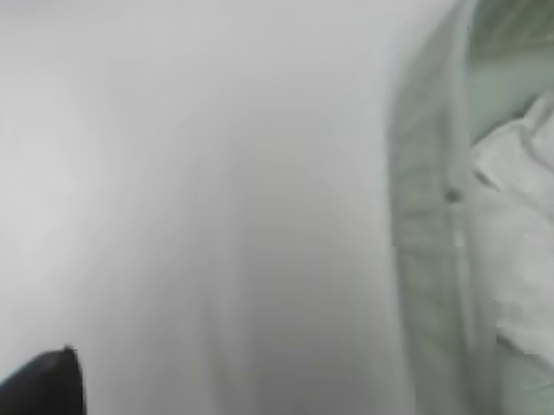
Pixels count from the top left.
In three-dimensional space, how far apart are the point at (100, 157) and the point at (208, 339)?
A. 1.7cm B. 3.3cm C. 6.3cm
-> C
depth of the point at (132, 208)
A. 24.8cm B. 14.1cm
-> A
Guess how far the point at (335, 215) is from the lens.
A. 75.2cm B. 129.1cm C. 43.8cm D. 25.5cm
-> D
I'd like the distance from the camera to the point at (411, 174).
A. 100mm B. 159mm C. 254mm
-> C
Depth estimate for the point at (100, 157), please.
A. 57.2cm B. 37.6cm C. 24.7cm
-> C
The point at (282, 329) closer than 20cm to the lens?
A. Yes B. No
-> B
